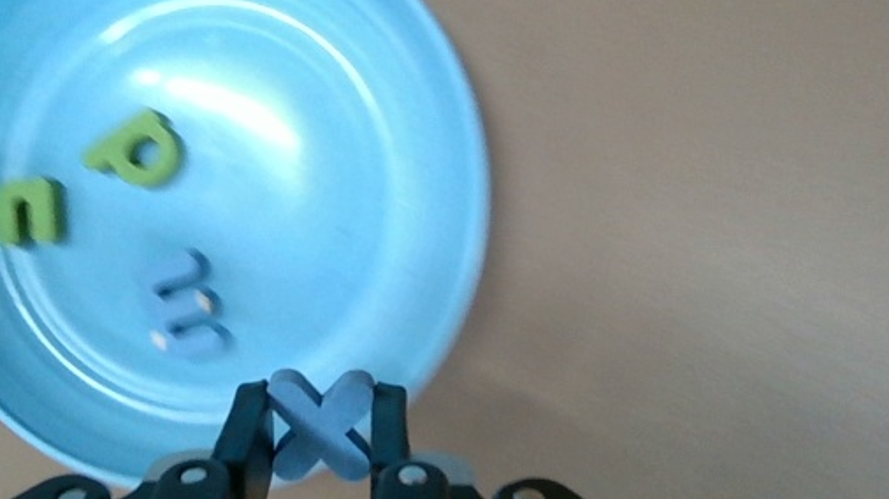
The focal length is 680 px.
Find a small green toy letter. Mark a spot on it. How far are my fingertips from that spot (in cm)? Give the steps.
Where the fingertips would meet: pixel (319, 449), depth ≈ 16.4 cm
Small green toy letter: pixel (116, 153), depth ≈ 24.2 cm
Forward = object depth − fingertip depth = 24.2 − 16.4 = 7.8 cm
Right of the fingertips ≈ -7.7 cm
Down from the fingertips ≈ -7.6 cm
Distance = √(forward² + right² + down²) = √(7.8² + (-7.7)² + (-7.6)²) = 13.3 cm
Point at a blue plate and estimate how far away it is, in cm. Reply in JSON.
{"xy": [222, 9], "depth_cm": 24.3}
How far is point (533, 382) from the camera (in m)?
0.236
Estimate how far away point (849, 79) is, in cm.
22.5
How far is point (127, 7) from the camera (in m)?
0.245
